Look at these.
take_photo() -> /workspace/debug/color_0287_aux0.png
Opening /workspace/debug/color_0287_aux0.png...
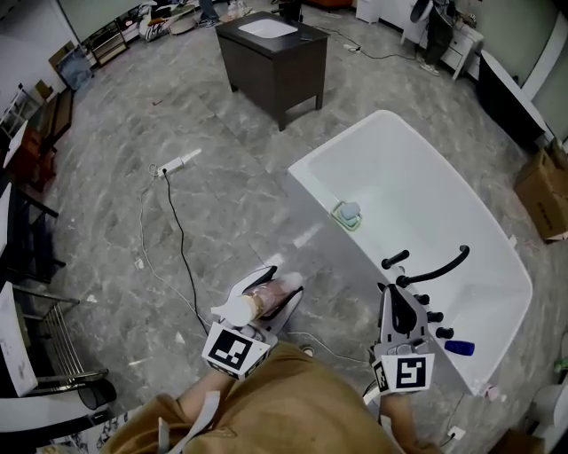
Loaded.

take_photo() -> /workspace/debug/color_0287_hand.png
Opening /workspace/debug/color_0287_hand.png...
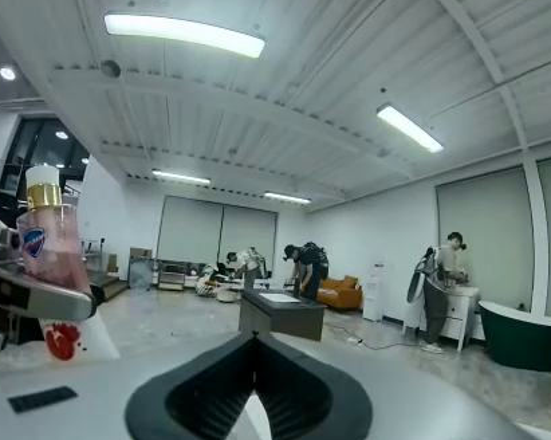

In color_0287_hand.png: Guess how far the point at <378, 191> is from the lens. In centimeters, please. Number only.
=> 398
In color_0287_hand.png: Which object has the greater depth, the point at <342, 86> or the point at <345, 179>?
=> point at <345, 179>
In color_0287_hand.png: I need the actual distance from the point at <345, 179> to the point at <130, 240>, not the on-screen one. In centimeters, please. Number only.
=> 533
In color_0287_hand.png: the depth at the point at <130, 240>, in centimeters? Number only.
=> 442
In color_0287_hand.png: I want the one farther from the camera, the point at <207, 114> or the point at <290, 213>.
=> point at <290, 213>
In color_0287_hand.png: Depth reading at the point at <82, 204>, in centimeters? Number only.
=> 398
